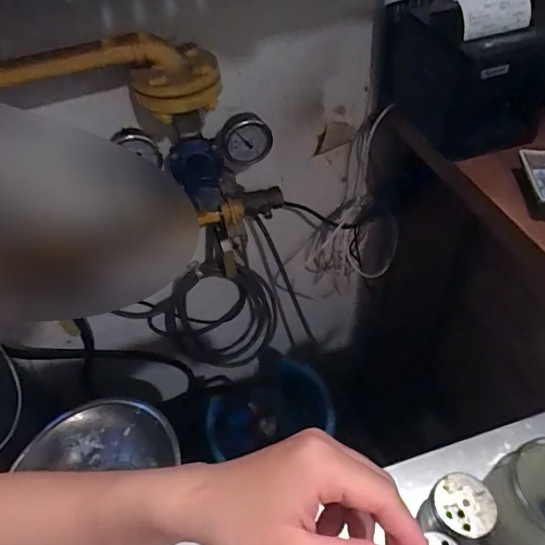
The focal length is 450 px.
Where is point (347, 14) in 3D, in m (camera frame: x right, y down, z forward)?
(0.095, -0.327, 0.571)

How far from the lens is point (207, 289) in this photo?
946 millimetres

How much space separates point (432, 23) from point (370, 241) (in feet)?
1.221

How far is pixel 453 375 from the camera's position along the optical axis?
103.1 cm

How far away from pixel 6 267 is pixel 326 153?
0.519 metres

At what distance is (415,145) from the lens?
0.680m

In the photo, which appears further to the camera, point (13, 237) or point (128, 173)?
point (13, 237)

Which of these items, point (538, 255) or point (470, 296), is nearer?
point (538, 255)

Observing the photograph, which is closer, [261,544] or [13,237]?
[261,544]

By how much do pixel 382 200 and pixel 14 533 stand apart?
2.137 feet

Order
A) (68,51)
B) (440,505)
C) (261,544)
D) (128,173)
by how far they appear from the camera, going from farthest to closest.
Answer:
(128,173) > (68,51) > (440,505) > (261,544)

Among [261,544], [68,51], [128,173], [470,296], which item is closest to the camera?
[261,544]

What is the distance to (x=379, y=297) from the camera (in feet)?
3.150

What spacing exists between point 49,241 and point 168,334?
0.324 m

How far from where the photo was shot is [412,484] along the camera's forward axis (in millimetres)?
465

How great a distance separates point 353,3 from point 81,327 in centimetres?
66.4

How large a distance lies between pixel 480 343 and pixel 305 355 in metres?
0.393

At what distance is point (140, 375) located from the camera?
3.232 ft

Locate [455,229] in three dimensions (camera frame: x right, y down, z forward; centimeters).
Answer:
(33.0, -7.7, 81.0)

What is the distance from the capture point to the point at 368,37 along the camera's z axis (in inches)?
25.62

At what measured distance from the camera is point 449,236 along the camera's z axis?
0.822 metres

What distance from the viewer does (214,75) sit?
479 mm

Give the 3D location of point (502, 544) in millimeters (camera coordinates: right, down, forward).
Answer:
(189, 224, 369)
